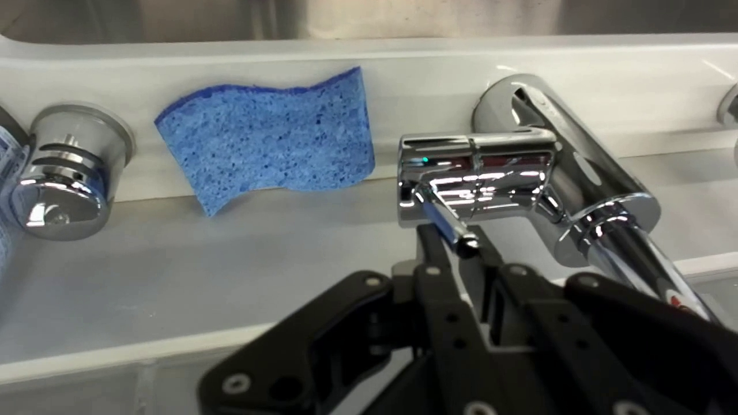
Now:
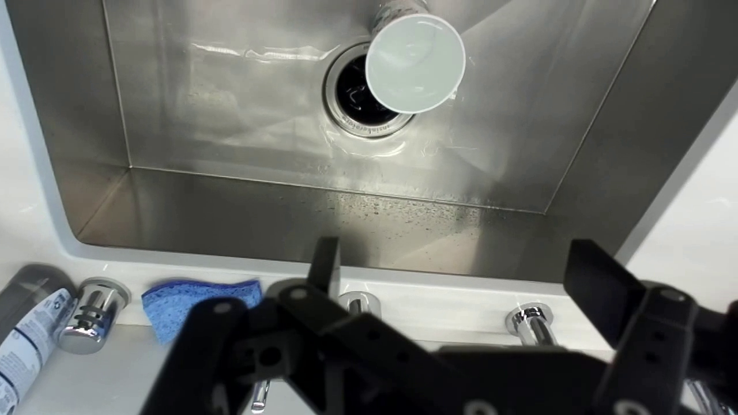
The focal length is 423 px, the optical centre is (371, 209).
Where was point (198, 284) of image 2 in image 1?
[253, 89]
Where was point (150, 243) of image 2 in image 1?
[144, 42]
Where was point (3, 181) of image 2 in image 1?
out of view
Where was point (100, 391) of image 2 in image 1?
[127, 301]
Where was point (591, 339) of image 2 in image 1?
out of view
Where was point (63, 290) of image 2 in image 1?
[2, 131]
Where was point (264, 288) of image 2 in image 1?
[366, 87]
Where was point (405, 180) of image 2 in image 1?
out of view
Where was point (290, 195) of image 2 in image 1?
out of view
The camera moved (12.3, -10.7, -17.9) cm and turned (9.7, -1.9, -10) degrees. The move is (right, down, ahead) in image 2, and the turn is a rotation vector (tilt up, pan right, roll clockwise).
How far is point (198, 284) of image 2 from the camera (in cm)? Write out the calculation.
In image 1: (253, 89)
Lens distortion: small
Corrected for the turn = (253, 89) rotated by (-9.7, 1.9, 10) degrees = (287, 147)
Parallax in y = 147 - 284 = -137 px
Pixels from centre = 147 - 209 = -62 px
Depth = (focal length * move down - pixels from centre * move ahead) / parallax = (423 * (-10.7) - (-62) * (-17.9)) / (-137) = (-4526.1 - 1109.8) / (-137) = -5635.9 / (-137) = 41.1 cm
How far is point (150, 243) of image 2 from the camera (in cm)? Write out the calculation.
In image 1: (144, 42)
Lens distortion: small
Corrected for the turn = (144, 42) rotated by (-9.7, 1.9, 10) degrees = (198, 89)
Parallax in y = 89 - 243 = -154 px
Pixels from centre = 89 - 209 = -120 px
Depth = (focal length * move down - pixels from centre * move ahead) / parallax = (423 * (-10.7) - (-120) * (-17.9)) / (-154) = (-4526.1 - 2148) / (-154) = -6674.1 / (-154) = 43.3 cm
